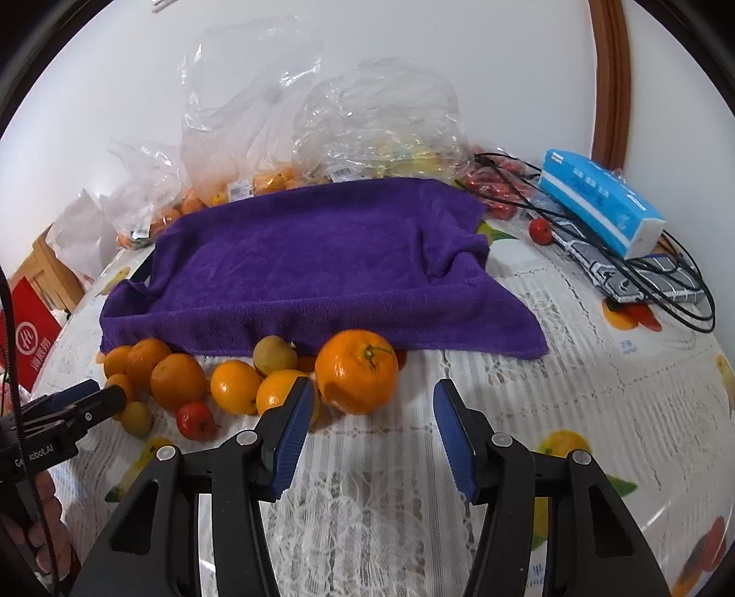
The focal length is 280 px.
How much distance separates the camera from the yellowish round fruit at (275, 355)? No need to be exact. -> 6 inches
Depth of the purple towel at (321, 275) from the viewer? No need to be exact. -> 9 inches
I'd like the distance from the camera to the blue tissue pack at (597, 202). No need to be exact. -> 8 inches
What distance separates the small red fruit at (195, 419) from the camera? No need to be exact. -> 5 inches
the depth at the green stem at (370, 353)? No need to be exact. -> 5 inches
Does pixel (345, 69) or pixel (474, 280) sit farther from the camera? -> pixel (345, 69)
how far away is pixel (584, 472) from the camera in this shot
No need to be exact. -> 2 inches
